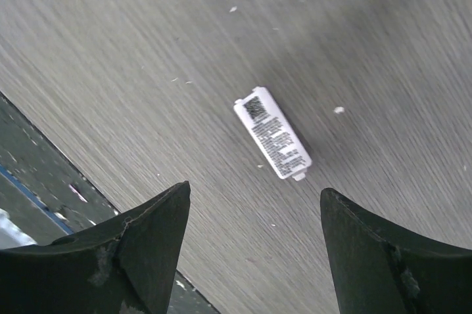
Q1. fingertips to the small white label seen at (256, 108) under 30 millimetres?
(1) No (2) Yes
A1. 1

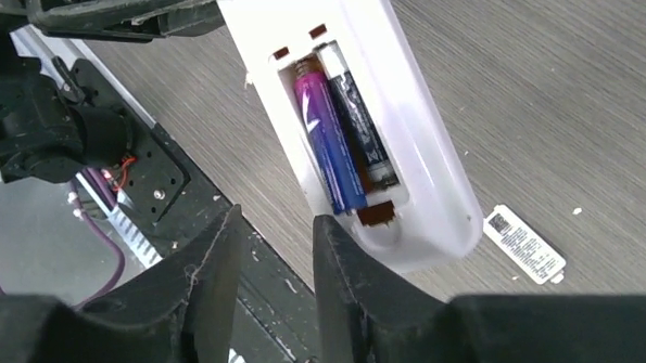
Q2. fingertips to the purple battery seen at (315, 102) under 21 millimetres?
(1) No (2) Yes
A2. 1

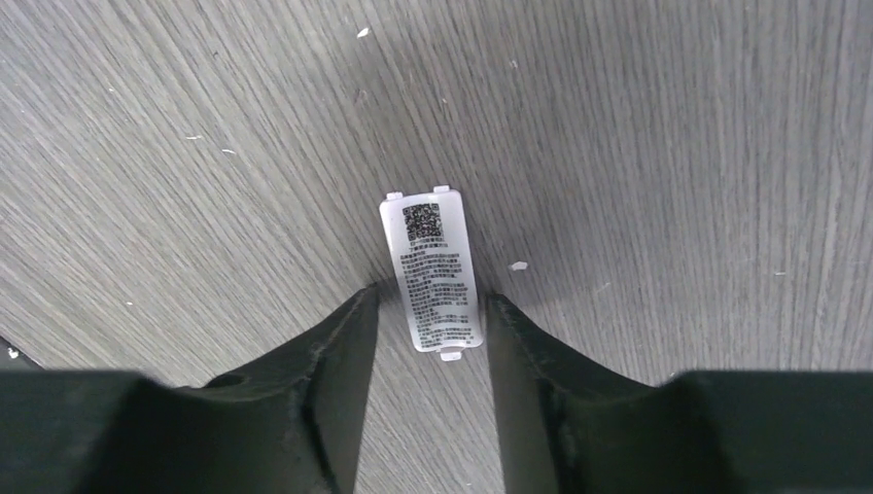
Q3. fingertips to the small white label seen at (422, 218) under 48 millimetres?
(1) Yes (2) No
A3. 1

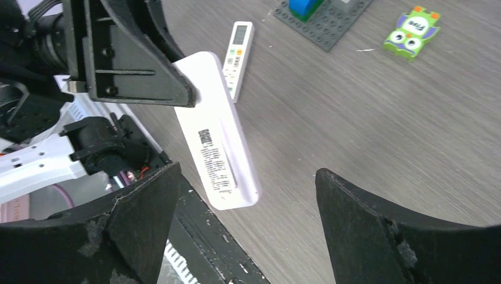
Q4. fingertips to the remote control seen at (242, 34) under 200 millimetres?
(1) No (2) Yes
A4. 1

